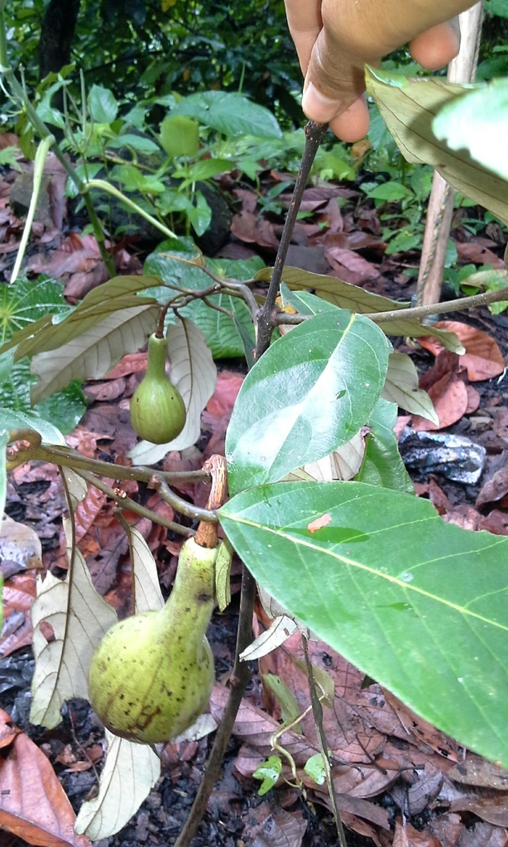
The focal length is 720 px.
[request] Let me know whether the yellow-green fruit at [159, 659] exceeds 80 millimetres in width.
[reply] No
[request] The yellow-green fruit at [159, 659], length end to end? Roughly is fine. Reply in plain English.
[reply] Around 90 millimetres long.
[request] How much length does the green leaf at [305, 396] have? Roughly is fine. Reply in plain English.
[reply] around 85 millimetres
